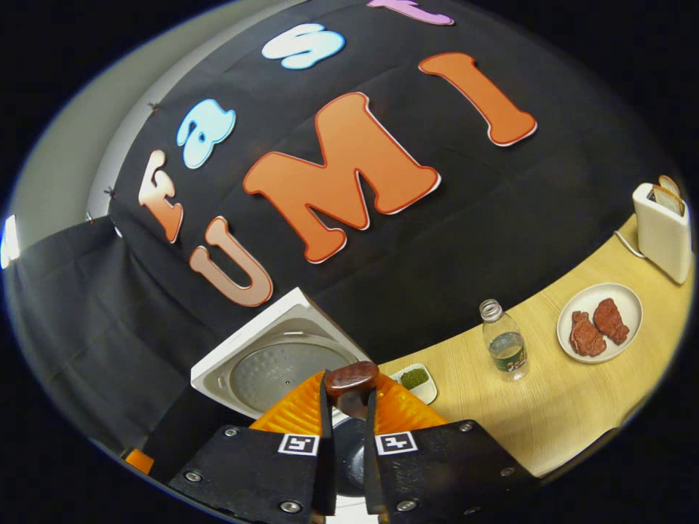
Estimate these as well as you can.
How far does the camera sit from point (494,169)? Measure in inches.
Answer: 15.4 inches
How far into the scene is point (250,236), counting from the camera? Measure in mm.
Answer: 579 millimeters
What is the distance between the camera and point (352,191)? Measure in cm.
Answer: 47.9 centimeters
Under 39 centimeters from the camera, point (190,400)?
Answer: Nope
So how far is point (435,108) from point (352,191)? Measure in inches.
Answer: 11.1 inches
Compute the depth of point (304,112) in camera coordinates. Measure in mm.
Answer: 416 millimeters
